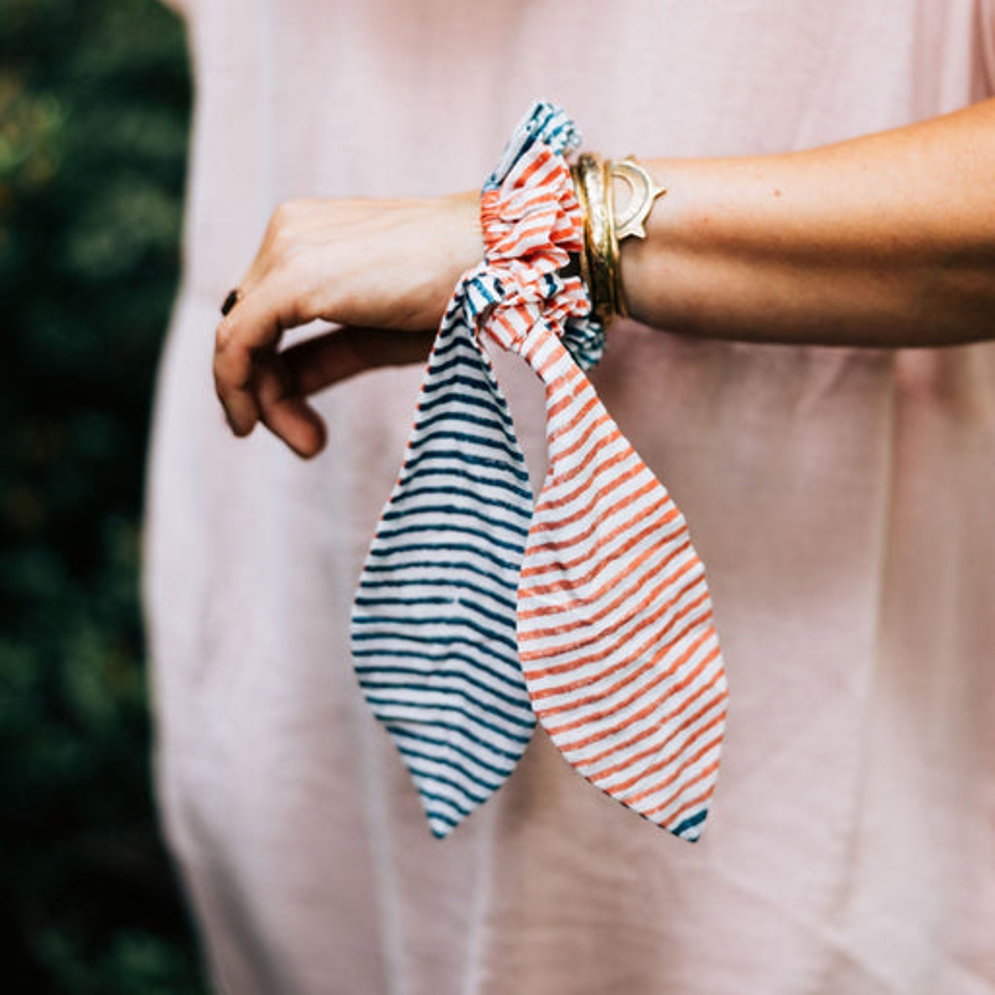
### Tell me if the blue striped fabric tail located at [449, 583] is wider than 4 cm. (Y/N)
Y

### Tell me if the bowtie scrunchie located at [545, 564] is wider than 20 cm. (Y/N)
N

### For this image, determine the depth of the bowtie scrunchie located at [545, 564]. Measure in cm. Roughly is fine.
about 55 cm

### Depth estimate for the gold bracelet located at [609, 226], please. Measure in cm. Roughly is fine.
about 56 cm

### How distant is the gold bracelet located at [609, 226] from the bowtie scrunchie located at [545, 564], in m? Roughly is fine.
about 0.13 m

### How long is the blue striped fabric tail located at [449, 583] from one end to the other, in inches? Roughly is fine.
about 9 in

